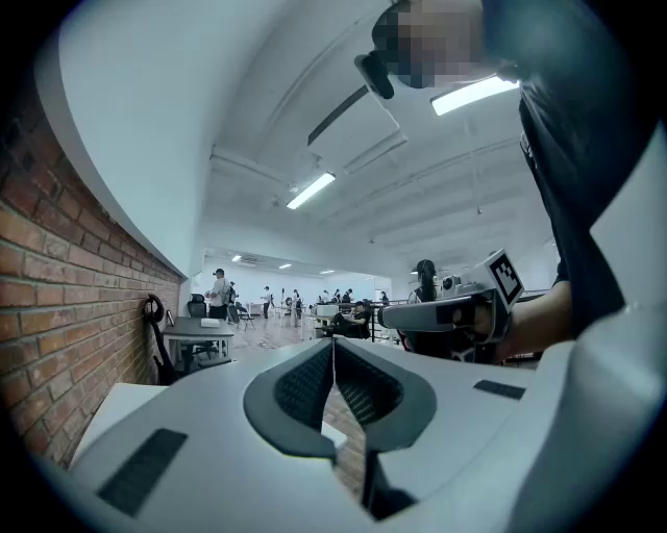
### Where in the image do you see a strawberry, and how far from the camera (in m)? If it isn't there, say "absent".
absent

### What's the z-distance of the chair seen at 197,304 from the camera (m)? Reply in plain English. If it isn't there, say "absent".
The picture puts the chair seen at 197,304 at a depth of 2.4 m.

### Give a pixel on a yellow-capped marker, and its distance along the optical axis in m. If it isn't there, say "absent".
absent

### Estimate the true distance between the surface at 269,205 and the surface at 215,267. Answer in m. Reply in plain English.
The actual distance between the surface at 269,205 and the surface at 215,267 is close to 3.7 m.

